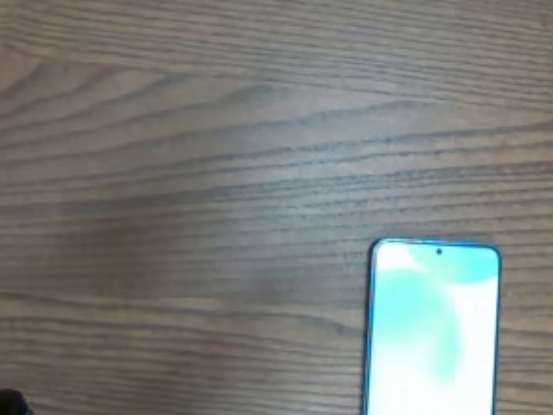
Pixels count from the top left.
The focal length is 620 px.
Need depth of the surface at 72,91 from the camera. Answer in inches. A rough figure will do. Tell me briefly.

Estimated at 13 in.

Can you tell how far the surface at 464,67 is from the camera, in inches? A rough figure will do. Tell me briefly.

Maybe 14 in.

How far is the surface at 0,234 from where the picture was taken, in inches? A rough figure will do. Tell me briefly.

Estimated at 13 in.

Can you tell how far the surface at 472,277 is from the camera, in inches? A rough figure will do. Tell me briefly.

About 13 in from the camera.

